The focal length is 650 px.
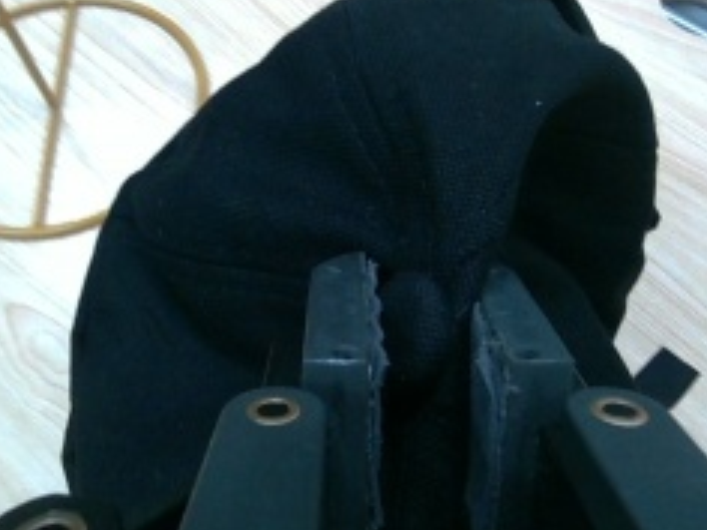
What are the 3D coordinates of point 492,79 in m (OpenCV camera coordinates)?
(0.023, -0.031, 0.107)

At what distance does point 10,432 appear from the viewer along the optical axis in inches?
10.58

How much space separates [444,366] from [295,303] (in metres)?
0.038

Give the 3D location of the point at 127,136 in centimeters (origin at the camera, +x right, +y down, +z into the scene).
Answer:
(-11.6, -6.6, 33.4)

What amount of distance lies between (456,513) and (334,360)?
0.099 feet

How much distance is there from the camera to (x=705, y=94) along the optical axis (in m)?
0.348

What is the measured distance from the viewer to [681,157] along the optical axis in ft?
1.083

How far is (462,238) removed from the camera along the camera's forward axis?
0.094 m

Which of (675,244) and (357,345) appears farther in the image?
(675,244)

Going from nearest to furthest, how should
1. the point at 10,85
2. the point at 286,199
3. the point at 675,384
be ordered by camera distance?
the point at 286,199 < the point at 675,384 < the point at 10,85

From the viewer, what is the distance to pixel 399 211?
0.345ft

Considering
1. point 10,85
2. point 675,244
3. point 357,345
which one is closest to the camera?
point 357,345

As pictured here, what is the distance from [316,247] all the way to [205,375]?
39 mm

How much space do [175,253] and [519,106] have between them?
0.247ft

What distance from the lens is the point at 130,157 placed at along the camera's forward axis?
32.9cm

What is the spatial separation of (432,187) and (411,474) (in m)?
0.041

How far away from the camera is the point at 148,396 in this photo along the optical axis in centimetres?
13.4

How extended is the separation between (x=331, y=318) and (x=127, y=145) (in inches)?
11.03

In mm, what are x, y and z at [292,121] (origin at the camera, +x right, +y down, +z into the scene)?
(-11, -27, 121)

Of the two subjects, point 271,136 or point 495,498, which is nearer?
point 495,498

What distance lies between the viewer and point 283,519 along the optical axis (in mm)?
55

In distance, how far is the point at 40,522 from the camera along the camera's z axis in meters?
0.057

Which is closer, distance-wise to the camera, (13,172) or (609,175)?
(609,175)
